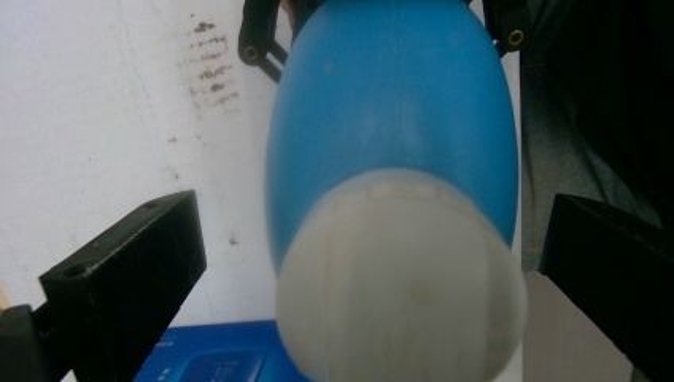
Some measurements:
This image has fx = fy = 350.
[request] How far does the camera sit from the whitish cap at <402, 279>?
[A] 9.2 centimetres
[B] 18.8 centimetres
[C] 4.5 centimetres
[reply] C
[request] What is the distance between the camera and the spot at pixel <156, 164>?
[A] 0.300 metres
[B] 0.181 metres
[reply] A
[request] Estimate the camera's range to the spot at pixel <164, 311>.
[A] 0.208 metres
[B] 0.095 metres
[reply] B
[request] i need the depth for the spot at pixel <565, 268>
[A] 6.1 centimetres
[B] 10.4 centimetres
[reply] B
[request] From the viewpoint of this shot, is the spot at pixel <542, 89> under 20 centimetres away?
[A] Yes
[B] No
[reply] B
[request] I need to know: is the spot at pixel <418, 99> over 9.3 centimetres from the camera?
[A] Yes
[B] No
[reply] B
